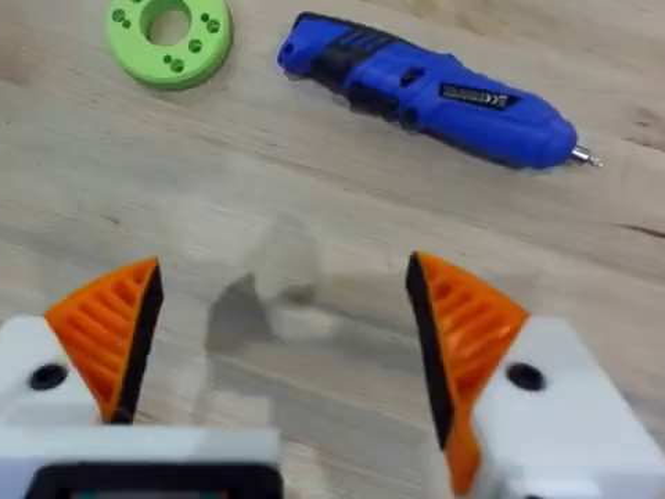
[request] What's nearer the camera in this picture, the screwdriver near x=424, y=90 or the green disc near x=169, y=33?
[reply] The screwdriver.
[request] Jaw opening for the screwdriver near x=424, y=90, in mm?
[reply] Roughly 51 mm.
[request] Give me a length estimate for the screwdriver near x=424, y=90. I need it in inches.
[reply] Roughly 8.9 in.
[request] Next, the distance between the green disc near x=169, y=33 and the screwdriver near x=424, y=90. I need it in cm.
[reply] Roughly 19.2 cm.
